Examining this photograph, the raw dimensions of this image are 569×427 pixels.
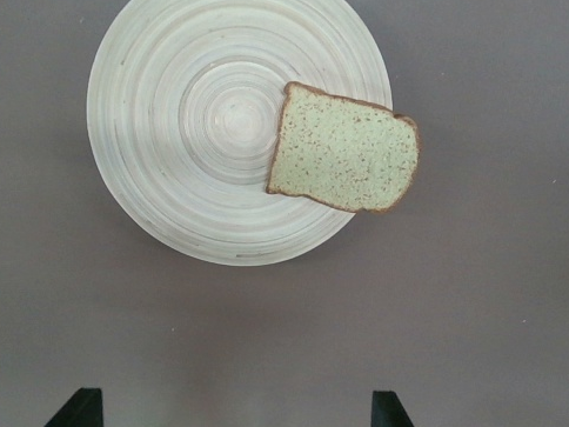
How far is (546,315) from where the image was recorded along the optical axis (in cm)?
61.1

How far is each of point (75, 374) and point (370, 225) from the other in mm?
425

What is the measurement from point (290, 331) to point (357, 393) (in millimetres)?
143

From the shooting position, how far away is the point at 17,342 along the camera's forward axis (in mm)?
554

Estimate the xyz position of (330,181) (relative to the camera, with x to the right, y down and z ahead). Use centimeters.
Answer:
(4.7, -3.2, 47.0)

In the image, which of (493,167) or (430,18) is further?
(493,167)

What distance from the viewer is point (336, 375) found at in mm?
615

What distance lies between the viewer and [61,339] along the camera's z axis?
21.96 inches

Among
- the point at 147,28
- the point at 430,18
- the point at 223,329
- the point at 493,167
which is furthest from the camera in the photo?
the point at 223,329

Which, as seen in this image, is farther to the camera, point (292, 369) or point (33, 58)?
point (292, 369)

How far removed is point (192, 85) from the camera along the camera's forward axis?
46.3 cm

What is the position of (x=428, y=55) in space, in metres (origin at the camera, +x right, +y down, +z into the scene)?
(0.150, -0.164, 0.484)

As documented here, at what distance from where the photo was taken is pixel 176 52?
0.445 m

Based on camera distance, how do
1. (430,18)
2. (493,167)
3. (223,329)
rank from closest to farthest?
(430,18)
(493,167)
(223,329)

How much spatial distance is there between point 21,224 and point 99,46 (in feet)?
0.713

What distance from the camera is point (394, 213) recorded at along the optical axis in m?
0.542

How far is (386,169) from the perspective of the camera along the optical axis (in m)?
0.455

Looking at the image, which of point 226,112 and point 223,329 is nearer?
point 226,112

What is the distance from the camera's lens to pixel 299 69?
0.463m

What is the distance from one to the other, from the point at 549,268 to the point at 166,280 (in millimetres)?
482

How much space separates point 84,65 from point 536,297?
609 millimetres

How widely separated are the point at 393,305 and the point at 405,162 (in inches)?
8.46

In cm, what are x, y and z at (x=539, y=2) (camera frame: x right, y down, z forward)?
(25.8, -21.3, 47.5)
